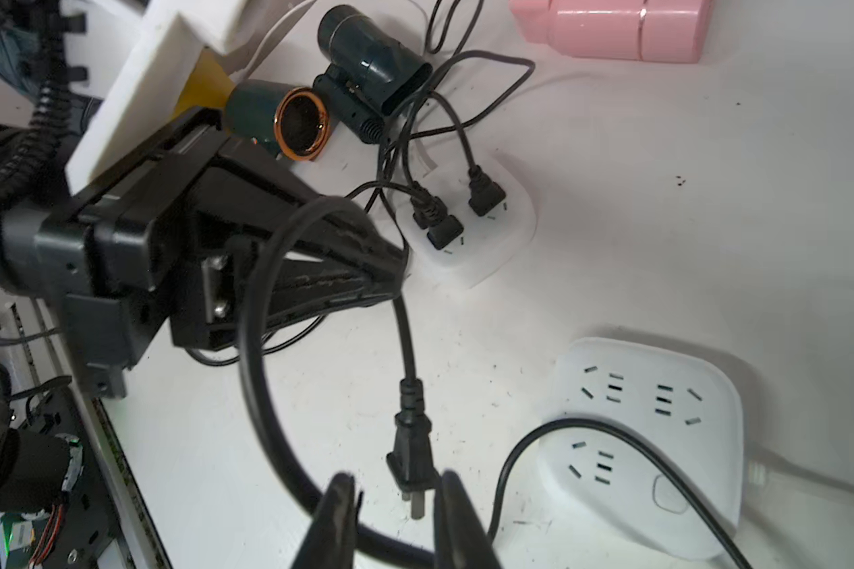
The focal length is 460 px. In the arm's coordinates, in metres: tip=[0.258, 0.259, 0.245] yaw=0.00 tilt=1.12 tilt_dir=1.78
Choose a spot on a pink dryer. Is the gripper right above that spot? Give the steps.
Pink dryer: pixel (618, 15)
Spot straight below the gripper: (550, 552)
Gap right in the image ~ 0.127 m
Gap up in the image ~ 0.336 m
Image right, in the arm's axes = (cos(yaw), sin(yaw)) = (cos(0.00), sin(0.00)) = (1.000, 0.000)
Image up, in the arm's axes = (-sin(yaw), cos(yaw)) = (0.000, 1.000)
Move = gap right * image right + gap up * image up = 0.127 * (1.000, 0.000) + 0.336 * (0.000, 1.000) = (0.127, 0.336) m
Target = tip + move = (0.258, 0.259) + (0.127, 0.336) = (0.385, 0.595) m
Distance to move = sqrt(0.127**2 + 0.336**2) = 0.359 m
Lined up (within 0.02 m)? 0.359 >= 0.02, so no
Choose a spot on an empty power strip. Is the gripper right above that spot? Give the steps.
Empty power strip: pixel (703, 454)
Spot straight below the gripper: (550, 552)
Gap right in the image ~ 0.089 m
Gap up in the image ~ 0.038 m
Image right, in the arm's axes = (cos(yaw), sin(yaw)) = (cos(0.00), sin(0.00)) = (1.000, 0.000)
Image up, in the arm's axes = (-sin(yaw), cos(yaw)) = (0.000, 1.000)
Move = gap right * image right + gap up * image up = 0.089 * (1.000, 0.000) + 0.038 * (0.000, 1.000) = (0.089, 0.038) m
Target = tip + move = (0.258, 0.259) + (0.089, 0.038) = (0.347, 0.297) m
Distance to move = sqrt(0.089**2 + 0.038**2) = 0.097 m
Lined up (within 0.02 m)? 0.097 >= 0.02, so no
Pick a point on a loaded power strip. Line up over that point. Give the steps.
Loaded power strip: pixel (494, 257)
Spot straight below the gripper: (550, 552)
Gap right in the image ~ -0.004 m
Gap up in the image ~ 0.176 m
Image right, in the arm's axes = (cos(yaw), sin(yaw)) = (cos(0.00), sin(0.00)) = (1.000, 0.000)
Image up, in the arm's axes = (-sin(yaw), cos(yaw)) = (0.000, 1.000)
Move = gap right * image right + gap up * image up = -0.004 * (1.000, 0.000) + 0.176 * (0.000, 1.000) = (-0.004, 0.176) m
Target = tip + move = (0.258, 0.259) + (-0.004, 0.176) = (0.254, 0.435) m
Distance to move = sqrt((-0.004)**2 + 0.176**2) = 0.176 m
Lined up already (within 0.02 m)? 0.176 >= 0.02, so no
